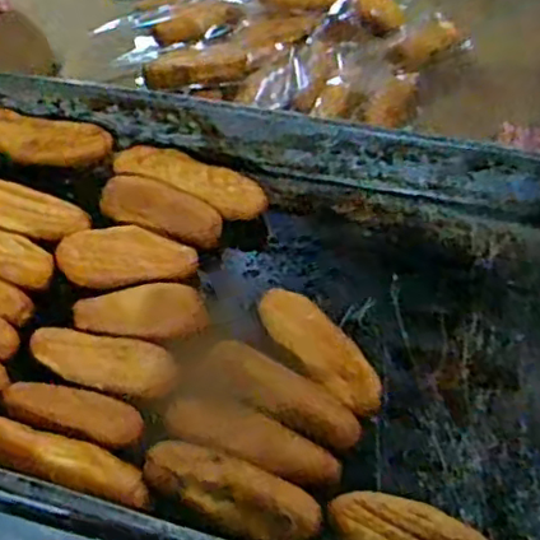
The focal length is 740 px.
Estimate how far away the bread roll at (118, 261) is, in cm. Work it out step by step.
Edges: (57, 267), (195, 249)
Physical size ~ 12.1 cm
Apparent size = sqrt((195 - 57)**2 + (267 - 249)**2) = 139 px
Depth = focal length * physical size / apparent size = 740 * 12.1 / 139 = 64.4 cm
